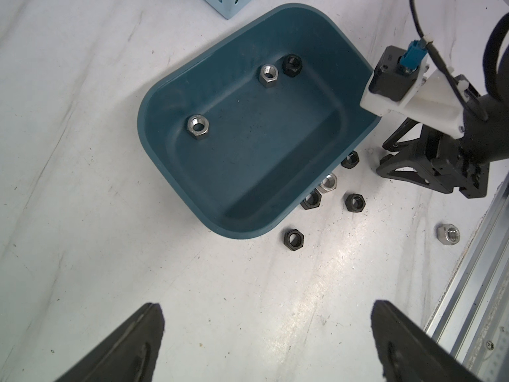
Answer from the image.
| the black nut seen at (292, 63) lateral position vs fingertips | 1.9 in right |
| the shiny silver nut seen at (197, 126) left-right relation to gripper | left |
| the black nut seen at (292, 63) camera distance | 11.8 in |
